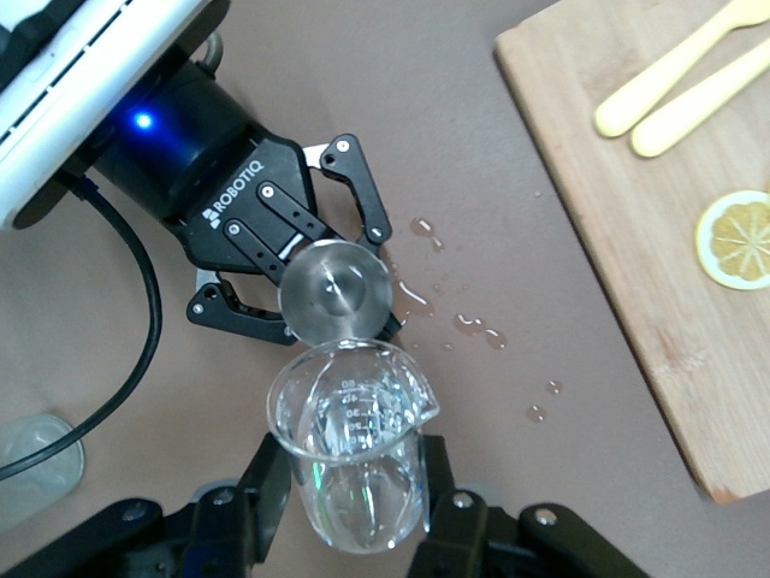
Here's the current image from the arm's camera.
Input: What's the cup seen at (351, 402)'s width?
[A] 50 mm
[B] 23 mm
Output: A
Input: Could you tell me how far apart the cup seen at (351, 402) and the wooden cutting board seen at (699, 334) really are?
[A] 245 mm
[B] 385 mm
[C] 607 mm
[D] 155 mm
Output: A
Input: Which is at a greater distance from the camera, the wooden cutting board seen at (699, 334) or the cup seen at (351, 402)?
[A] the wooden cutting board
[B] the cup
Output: A
